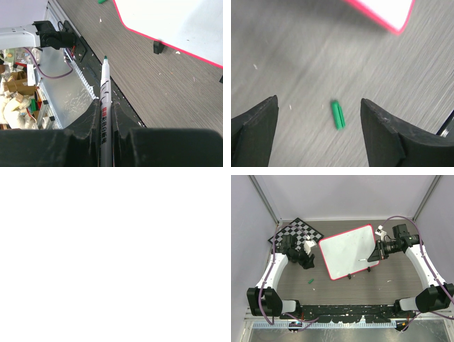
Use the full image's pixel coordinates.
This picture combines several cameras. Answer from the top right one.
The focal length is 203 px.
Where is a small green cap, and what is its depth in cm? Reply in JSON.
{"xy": [337, 114], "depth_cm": 29.1}
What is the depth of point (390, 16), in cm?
21.8
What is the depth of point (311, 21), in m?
0.272
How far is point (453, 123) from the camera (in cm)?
31.6
